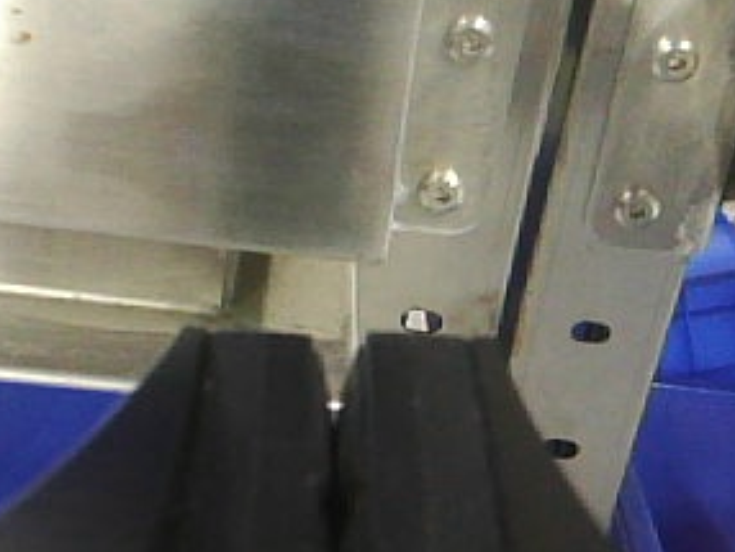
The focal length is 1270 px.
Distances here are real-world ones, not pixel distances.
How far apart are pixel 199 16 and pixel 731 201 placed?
21.8cm

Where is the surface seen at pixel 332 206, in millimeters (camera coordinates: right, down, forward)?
(-6, -13, 237)

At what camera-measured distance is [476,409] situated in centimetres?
10.2

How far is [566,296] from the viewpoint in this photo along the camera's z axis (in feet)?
1.322

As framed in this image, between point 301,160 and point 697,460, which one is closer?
point 301,160

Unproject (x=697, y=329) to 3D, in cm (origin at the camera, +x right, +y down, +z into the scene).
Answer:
(24.1, 3.8, 94.6)

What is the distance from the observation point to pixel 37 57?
217 mm

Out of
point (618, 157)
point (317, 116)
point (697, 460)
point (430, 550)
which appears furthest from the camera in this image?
point (697, 460)

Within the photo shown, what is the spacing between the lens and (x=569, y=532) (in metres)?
0.089

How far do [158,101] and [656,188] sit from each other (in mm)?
194

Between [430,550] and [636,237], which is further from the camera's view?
[636,237]

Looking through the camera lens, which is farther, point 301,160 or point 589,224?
point 589,224

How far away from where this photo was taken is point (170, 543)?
8.3cm

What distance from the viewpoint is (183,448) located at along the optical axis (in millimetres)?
96

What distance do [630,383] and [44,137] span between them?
24.8 centimetres

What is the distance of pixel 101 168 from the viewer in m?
0.230

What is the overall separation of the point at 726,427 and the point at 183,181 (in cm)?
78.1

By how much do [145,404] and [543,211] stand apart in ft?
1.005

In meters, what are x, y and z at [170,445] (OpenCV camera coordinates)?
(-0.015, 0.013, 0.096)

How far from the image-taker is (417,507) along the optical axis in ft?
0.292

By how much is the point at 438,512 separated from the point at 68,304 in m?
0.196

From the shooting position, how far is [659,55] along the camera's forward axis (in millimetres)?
353

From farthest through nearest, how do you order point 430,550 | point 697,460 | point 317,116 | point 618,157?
point 697,460
point 618,157
point 317,116
point 430,550
